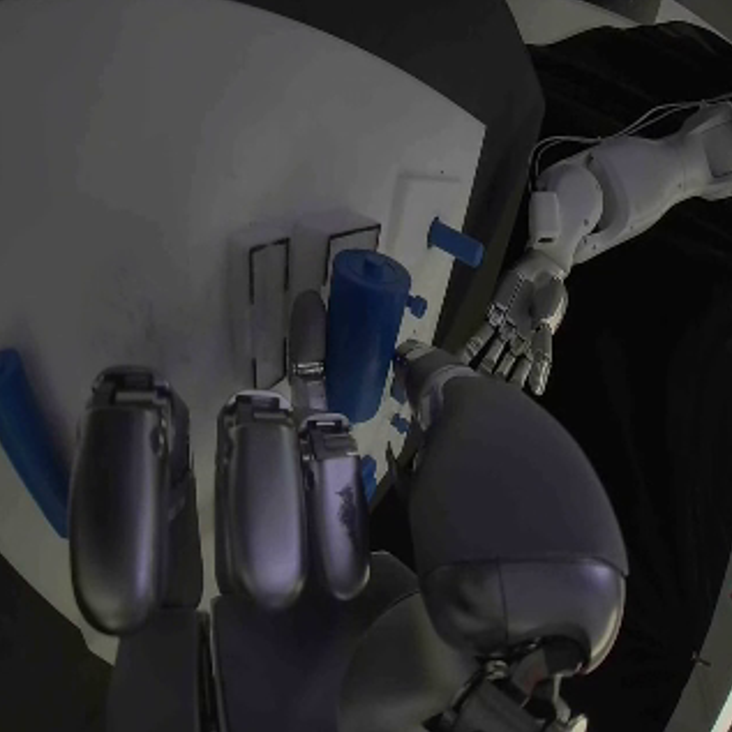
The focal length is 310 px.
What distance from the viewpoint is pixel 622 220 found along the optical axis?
316 millimetres

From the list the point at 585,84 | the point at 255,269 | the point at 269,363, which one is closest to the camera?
the point at 255,269

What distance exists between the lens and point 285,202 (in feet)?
0.386

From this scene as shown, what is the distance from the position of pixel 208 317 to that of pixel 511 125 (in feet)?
1.409

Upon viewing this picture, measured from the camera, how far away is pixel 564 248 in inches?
13.20

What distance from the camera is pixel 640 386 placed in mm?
636

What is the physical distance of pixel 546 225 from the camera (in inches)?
12.81

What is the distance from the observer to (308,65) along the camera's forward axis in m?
0.097

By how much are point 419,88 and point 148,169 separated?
156mm

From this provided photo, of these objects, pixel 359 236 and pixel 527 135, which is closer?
pixel 359 236

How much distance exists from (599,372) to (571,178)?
52.6 centimetres

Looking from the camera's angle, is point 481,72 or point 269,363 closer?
point 269,363

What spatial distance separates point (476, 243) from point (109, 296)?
0.220 meters

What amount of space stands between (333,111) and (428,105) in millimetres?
90

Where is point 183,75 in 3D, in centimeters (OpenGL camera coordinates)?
(-5.2, 6.7, -6.5)

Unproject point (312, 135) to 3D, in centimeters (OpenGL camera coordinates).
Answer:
(-2.2, 7.6, -11.4)

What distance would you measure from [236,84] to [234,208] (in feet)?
0.114

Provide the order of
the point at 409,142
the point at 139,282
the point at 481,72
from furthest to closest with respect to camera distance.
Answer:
the point at 481,72 → the point at 409,142 → the point at 139,282

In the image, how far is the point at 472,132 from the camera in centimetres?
24.5

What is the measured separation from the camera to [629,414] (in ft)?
2.033

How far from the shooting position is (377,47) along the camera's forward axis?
119 mm

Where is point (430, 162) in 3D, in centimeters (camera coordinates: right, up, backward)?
(4.6, 11.7, -20.3)
